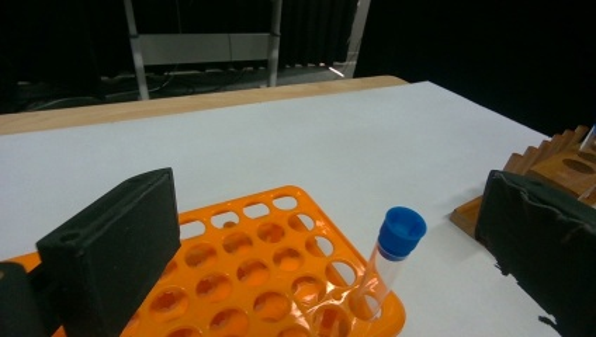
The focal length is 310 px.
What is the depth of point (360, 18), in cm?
254.3
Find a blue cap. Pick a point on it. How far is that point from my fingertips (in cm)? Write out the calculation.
Where the fingertips would meet: at (324, 189), depth ≈ 11.4 cm
Blue cap: at (402, 233), depth ≈ 11.8 cm
Forward = object depth − fingertip depth = 11.8 − 11.4 = 0.4 cm
Right of the fingertips ≈ 3.1 cm
Down from the fingertips ≈ 1.8 cm
Straight-line distance = √(forward² + right² + down²) = √(0.4² + 3.1² + 1.8²) = 3.6 cm
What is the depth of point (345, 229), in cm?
27.4
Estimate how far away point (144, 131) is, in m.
0.362
